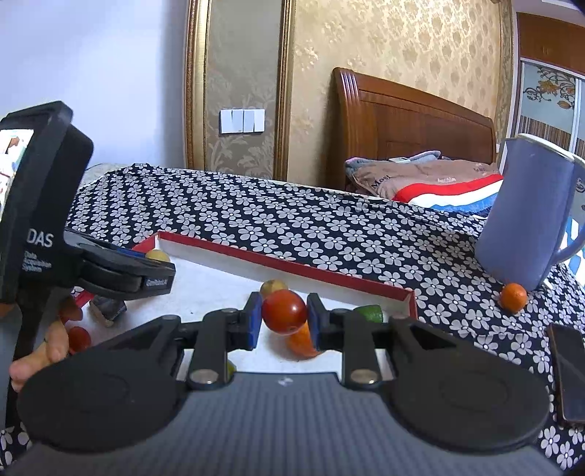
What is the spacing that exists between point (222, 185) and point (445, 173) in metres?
1.129

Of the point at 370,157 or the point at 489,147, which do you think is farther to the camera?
the point at 489,147

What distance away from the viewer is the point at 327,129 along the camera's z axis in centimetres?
118.8

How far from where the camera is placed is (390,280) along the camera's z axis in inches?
13.08

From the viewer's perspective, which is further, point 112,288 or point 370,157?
point 370,157

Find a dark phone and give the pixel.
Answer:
(567, 377)

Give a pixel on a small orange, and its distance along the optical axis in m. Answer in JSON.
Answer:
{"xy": [513, 297], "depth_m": 0.263}

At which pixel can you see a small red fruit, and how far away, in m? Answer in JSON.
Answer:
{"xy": [79, 339], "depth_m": 0.190}

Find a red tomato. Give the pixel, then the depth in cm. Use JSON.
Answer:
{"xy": [284, 311], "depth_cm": 13.0}

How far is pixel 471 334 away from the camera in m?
0.233

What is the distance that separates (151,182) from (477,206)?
53.85 inches

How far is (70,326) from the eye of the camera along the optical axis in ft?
0.670

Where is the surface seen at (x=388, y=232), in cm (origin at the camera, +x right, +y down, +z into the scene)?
(17.9, 0.0, 44.6)

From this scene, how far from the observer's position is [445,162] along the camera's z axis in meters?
1.275

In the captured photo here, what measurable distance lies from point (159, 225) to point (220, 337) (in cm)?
40.2

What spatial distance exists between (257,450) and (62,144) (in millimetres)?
137

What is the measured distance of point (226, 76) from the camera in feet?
2.836

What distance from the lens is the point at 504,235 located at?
328 millimetres

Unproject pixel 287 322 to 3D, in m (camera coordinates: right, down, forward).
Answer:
(0.002, 0.044, 0.129)

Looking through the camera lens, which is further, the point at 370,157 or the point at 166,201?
the point at 370,157

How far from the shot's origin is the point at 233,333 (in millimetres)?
90

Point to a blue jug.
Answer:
(527,216)
